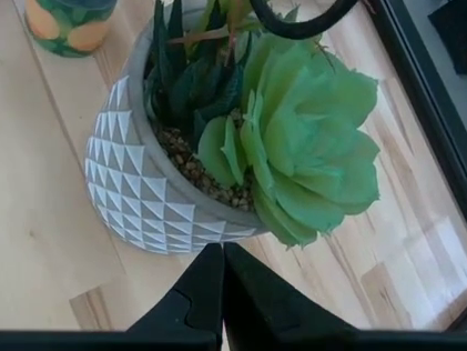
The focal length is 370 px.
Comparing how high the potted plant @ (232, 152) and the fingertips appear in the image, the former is higher.
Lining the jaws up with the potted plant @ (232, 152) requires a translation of 6 mm to the right and 23 mm up.
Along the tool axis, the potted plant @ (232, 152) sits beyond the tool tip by 43 mm.
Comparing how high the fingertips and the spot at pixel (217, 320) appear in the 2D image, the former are higher.
